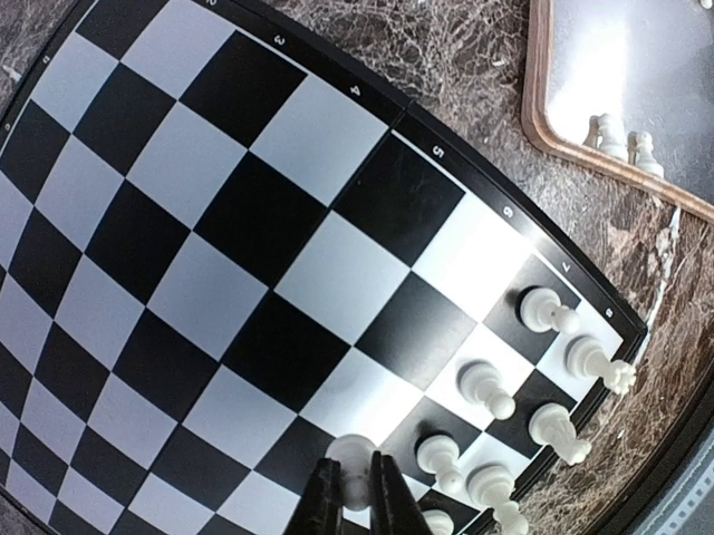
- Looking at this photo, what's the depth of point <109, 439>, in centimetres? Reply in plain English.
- The estimated depth of point <109, 439> from the camera is 12.4 cm.
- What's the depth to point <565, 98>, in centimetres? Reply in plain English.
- Point <565, 98> appears at a camera distance of 13.2 cm.
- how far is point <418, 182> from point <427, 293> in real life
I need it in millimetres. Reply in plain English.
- The segment joining point <427, 293> and point <418, 182> has a length of 36 mm.
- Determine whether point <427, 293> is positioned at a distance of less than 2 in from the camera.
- no
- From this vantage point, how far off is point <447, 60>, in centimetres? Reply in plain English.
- Point <447, 60> lies at roughly 13.0 cm from the camera.
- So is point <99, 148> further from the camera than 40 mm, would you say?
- yes
